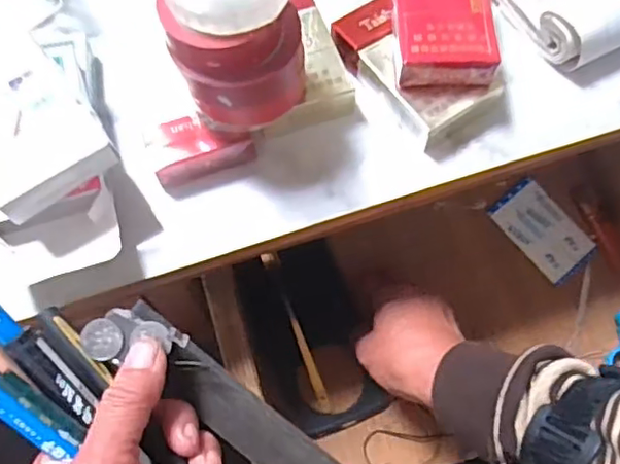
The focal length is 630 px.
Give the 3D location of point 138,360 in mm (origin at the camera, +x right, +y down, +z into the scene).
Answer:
(-75, 57, 282)

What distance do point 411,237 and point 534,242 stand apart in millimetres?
111

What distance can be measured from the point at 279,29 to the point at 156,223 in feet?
0.420

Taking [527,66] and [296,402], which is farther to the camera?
[296,402]

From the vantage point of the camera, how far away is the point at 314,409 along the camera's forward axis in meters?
0.500

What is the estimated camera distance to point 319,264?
524 millimetres

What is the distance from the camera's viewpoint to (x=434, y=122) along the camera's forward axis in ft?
1.109

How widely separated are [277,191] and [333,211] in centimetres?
3.3

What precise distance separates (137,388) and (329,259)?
272mm

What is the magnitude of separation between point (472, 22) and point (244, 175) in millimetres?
149

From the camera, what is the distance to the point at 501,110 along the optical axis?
363 mm

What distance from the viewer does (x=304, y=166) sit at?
0.355m

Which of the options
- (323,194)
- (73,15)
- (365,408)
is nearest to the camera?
(323,194)

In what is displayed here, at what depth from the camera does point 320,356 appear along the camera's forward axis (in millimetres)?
510

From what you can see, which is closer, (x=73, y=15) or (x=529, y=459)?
(x=529, y=459)

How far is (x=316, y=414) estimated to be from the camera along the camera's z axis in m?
0.499

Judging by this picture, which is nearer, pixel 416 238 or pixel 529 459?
pixel 529 459

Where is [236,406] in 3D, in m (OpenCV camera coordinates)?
(-0.036, 0.085, 0.311)

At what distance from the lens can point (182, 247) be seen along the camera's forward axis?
348mm

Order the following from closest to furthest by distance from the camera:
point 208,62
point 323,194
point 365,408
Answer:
point 208,62
point 323,194
point 365,408

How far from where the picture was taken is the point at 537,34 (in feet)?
1.238

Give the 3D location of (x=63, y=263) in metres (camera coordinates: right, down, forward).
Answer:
(-0.122, 0.016, 0.320)

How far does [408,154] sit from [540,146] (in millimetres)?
77
